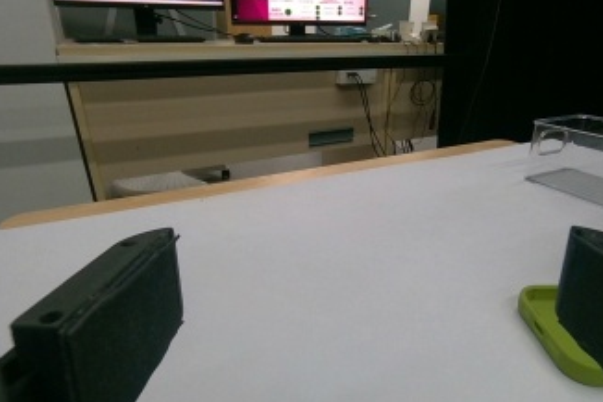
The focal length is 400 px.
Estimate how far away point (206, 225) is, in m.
0.38
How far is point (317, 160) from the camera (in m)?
1.73
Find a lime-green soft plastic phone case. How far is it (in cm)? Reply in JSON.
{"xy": [576, 362], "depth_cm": 21.1}
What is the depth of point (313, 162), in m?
1.72
